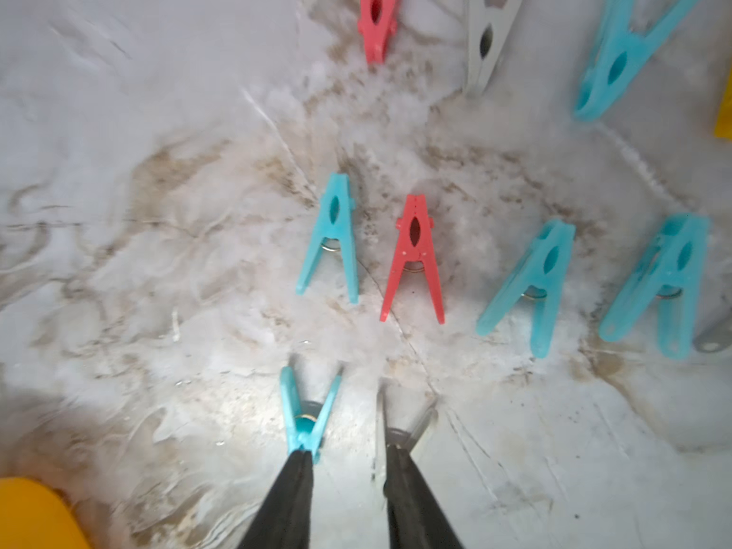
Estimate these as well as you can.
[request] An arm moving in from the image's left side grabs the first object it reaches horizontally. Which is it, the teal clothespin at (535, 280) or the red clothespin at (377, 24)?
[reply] the red clothespin
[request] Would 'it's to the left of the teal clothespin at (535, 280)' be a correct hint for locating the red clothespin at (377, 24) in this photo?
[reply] yes
